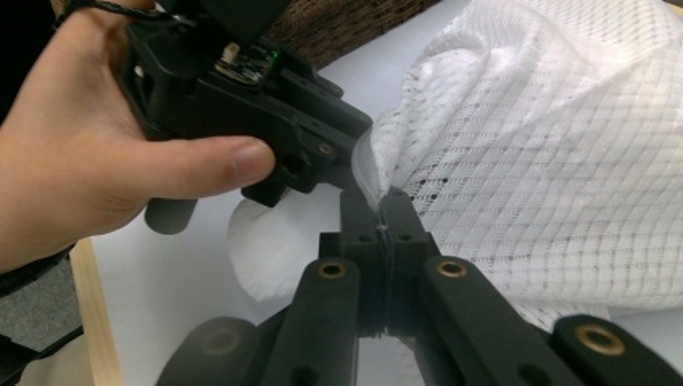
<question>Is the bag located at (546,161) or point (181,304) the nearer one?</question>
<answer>bag located at (546,161)</answer>
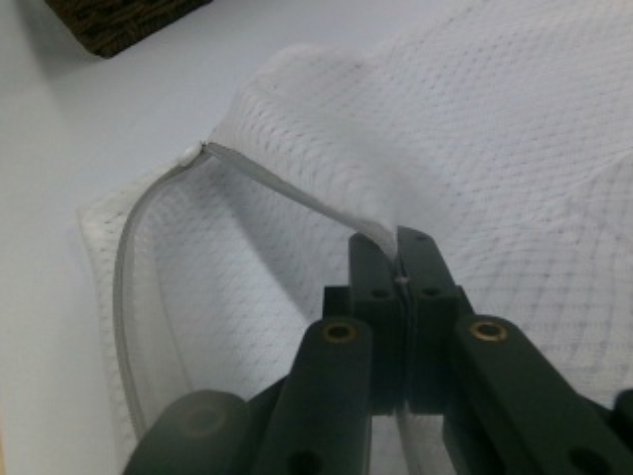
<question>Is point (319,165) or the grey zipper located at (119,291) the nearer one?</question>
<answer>point (319,165)</answer>
